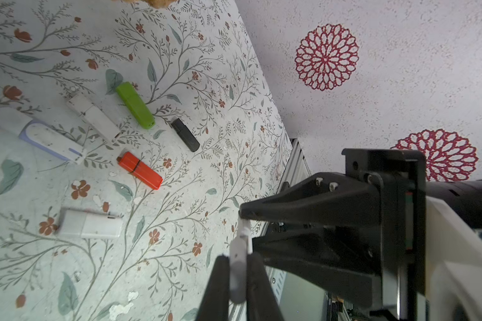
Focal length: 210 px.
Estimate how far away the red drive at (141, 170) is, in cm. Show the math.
True size ~ 5.6 cm
Opposite edges: (122, 156), (160, 184)
Size in pixels = sqrt((160 - 122)**2 + (184 - 156)**2) = 47 px
Depth = focal length * true size / size in pixels = 210 * 5.6 / 47 = 25.0 cm
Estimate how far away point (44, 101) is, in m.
0.205
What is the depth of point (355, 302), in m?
0.122
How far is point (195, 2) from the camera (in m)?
0.437
